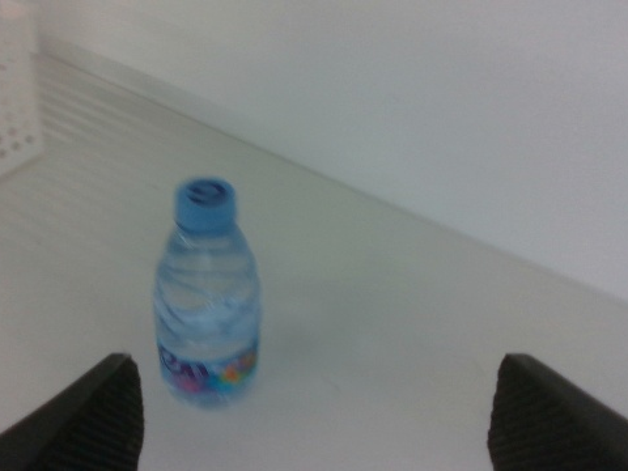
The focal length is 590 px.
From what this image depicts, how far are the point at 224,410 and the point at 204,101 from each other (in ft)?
1.19

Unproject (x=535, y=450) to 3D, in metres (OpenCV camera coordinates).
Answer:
(0.037, 0.036, 0.101)

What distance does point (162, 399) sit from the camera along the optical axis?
398 mm

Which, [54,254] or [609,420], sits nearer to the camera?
[609,420]

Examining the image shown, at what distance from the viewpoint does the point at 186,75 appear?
2.068 ft

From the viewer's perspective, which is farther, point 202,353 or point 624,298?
point 624,298

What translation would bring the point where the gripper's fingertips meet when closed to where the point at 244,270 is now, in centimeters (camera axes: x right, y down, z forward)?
(-4.0, -1.2, 20.7)

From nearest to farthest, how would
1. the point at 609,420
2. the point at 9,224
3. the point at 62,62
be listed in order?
1. the point at 609,420
2. the point at 9,224
3. the point at 62,62

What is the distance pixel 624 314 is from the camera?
0.48m

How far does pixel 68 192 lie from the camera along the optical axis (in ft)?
1.80

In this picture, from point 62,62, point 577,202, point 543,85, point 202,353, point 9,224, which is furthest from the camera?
point 62,62

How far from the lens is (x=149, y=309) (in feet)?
1.49

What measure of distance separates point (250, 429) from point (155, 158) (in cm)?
32.0

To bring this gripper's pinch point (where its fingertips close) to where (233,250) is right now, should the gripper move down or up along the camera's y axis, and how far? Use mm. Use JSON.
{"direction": "up", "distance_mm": 23}

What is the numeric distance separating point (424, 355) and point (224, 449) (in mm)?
160

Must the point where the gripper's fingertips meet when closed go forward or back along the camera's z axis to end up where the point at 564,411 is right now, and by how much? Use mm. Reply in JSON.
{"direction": "back", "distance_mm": 26}

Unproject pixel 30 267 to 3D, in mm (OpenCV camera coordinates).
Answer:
(-232, 26, 477)

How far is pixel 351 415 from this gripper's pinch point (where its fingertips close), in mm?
295

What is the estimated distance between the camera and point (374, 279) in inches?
19.48

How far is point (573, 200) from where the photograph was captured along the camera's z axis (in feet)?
1.57

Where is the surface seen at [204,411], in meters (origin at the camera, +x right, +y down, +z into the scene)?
(-0.073, 0.118, 0.395)

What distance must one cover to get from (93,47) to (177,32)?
148mm

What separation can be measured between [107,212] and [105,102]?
197mm

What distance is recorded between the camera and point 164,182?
0.57 m

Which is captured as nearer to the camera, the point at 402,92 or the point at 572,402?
the point at 572,402

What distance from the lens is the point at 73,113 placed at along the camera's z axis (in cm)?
65.1

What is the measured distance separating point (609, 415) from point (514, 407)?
1.9 centimetres
